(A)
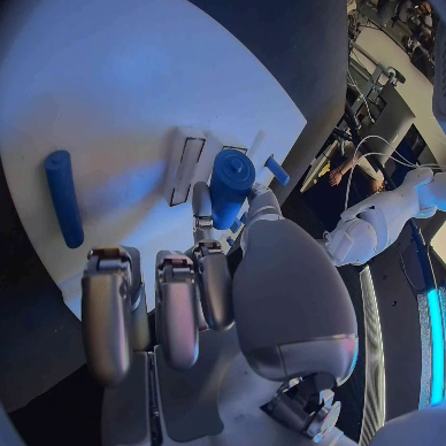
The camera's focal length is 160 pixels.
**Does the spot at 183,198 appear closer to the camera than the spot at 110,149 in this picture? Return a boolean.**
False

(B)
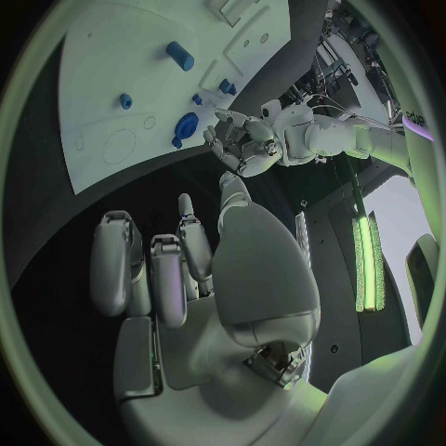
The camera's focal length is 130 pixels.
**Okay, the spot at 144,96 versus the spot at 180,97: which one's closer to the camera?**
spot at 144,96

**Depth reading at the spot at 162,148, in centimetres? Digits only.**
26.8

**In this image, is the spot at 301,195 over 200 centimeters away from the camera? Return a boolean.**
True

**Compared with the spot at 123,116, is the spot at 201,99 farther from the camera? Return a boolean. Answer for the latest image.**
True

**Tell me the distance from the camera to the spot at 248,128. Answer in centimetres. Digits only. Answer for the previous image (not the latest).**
15.7

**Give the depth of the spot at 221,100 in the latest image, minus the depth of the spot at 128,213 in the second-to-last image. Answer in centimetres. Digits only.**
15.2

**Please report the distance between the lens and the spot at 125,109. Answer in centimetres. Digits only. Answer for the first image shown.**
6.9

